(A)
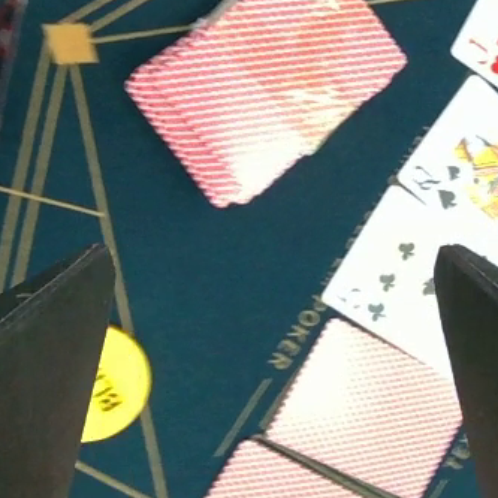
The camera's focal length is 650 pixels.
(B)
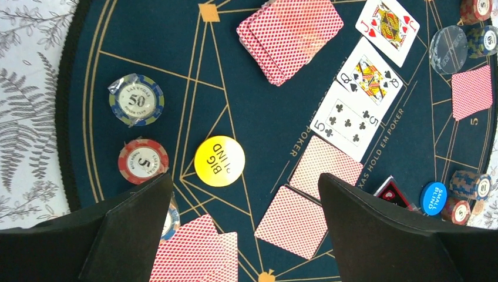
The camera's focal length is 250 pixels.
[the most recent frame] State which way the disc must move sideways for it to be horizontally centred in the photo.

right

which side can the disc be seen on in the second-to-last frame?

left

